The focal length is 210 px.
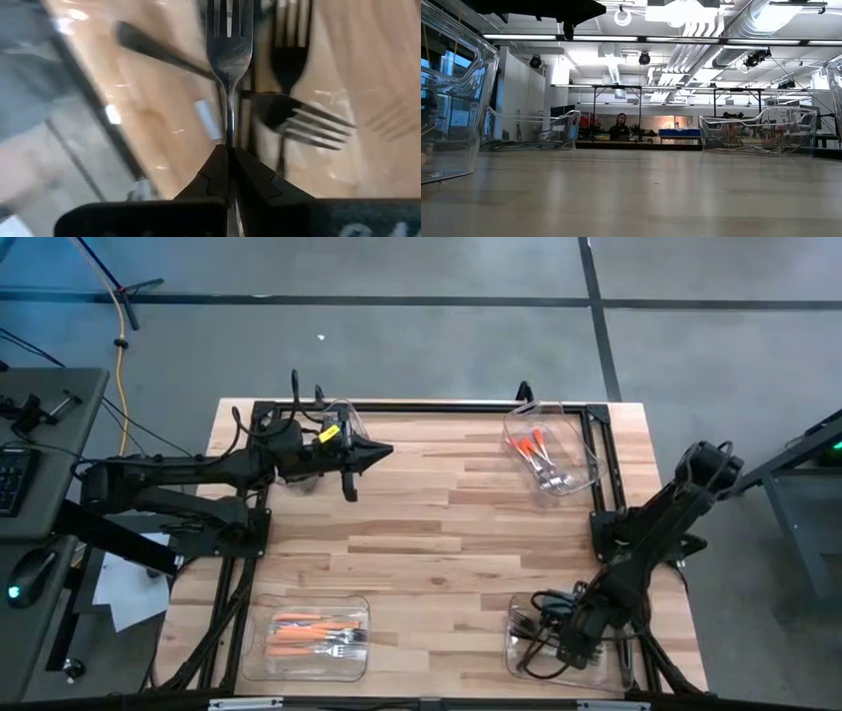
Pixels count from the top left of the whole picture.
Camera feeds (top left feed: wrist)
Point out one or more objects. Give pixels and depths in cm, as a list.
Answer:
- dark metal fork (229, 59): 10.6 cm

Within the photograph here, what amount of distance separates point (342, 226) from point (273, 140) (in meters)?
0.12

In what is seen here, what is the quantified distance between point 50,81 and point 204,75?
16.2 centimetres

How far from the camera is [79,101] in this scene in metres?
0.20

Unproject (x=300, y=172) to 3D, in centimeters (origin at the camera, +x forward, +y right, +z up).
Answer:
(15.8, 6.4, -4.1)

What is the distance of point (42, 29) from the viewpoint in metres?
0.19

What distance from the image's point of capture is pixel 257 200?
6.6cm

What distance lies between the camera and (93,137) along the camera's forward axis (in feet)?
0.71

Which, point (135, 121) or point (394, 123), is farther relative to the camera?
point (135, 121)

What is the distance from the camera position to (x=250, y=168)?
0.08m

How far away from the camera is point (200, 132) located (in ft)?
0.57

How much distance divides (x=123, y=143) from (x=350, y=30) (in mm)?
200

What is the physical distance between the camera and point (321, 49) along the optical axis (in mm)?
125

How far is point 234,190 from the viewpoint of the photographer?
3.70 inches

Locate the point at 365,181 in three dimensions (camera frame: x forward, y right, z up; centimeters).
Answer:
(14.5, 10.4, -4.4)

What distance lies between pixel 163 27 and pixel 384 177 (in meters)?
0.18

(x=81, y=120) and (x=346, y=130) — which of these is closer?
(x=346, y=130)
